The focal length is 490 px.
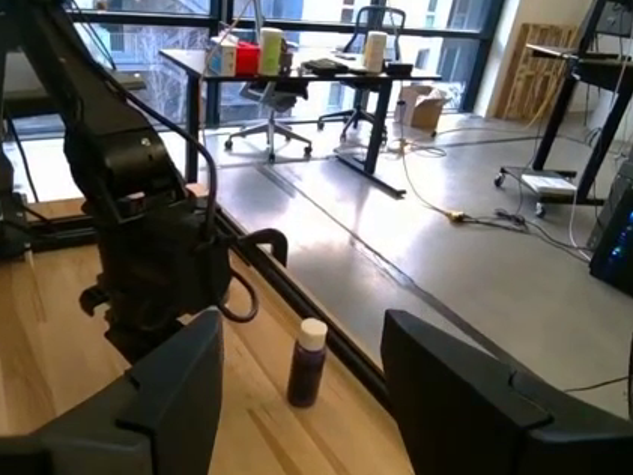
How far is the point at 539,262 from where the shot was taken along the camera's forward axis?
2843 millimetres

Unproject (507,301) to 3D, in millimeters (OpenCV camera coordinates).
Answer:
(902, 306, 2422)

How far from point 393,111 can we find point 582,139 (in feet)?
5.58

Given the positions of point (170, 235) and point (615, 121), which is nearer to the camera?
point (170, 235)

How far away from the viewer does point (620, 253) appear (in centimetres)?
269.5

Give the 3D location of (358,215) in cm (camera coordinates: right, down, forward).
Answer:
(25.1, -13.4, 304.9)

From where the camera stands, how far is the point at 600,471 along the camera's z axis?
49 mm

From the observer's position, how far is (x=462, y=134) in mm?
5018

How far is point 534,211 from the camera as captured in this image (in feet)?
11.44

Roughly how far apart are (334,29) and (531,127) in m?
2.57

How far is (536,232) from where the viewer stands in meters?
3.21

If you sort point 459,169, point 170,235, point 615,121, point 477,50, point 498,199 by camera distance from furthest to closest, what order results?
point 477,50 > point 459,169 > point 498,199 > point 615,121 > point 170,235

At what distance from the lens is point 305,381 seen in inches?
20.02

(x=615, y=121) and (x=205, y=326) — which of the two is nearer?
(x=205, y=326)

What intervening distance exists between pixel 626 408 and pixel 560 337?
392 mm

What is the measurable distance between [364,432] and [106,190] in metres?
0.35

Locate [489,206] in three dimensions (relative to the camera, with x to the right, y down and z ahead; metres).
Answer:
(1.163, -0.209, 3.448)

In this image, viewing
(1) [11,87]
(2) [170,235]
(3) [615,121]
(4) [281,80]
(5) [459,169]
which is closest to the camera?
(2) [170,235]

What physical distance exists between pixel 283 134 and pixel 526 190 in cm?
187.5

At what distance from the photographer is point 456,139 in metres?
4.87

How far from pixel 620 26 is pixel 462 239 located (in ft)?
5.12

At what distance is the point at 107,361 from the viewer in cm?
53.4

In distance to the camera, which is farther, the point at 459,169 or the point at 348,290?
the point at 459,169
